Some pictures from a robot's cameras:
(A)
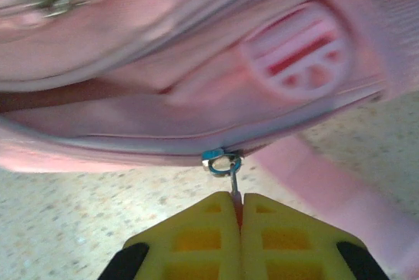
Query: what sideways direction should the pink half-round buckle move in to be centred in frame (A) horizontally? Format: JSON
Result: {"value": "left"}
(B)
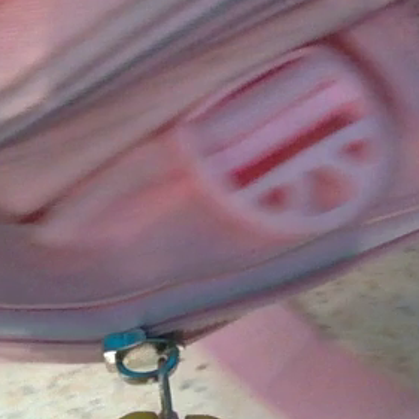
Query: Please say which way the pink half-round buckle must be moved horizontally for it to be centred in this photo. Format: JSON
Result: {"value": "left"}
